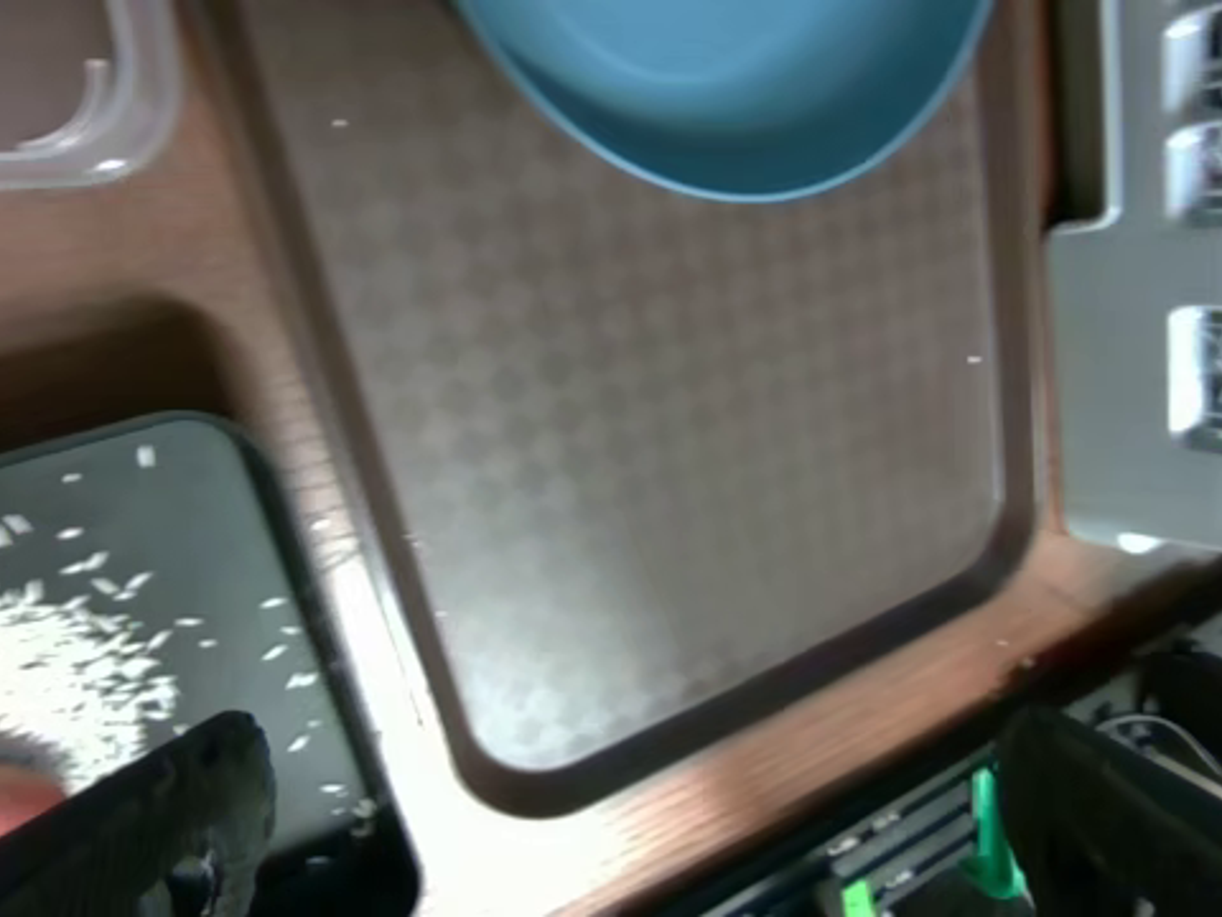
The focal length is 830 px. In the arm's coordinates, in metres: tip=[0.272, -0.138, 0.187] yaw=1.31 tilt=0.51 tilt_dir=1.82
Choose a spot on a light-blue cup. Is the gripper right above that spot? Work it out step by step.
Light-blue cup: pixel (742, 100)
Spot straight below the gripper: (362, 447)
Error right in the picture ≈ 0.135 m
Error up in the picture ≈ 0.116 m
Picture right, in the arm's axes = (cos(yaw), sin(yaw)) = (cos(1.31), sin(1.31)) = (0.258, 0.966)
Picture up, in the arm's axes = (-sin(yaw), cos(yaw)) = (-0.966, 0.258)
Move = error right × picture right + error up × picture up = 0.135 × (0.258, 0.966) + 0.116 × (-0.966, 0.258) = (-0.077, 0.160) m
New position = tip + move = (0.272, -0.138) + (-0.077, 0.160) = (0.195, 0.022) m
Length of the move = √((-0.077)² + 0.160²) = 0.178 m
Lined up (within 0.02 m)? 0.178 ≥ 0.02, so no
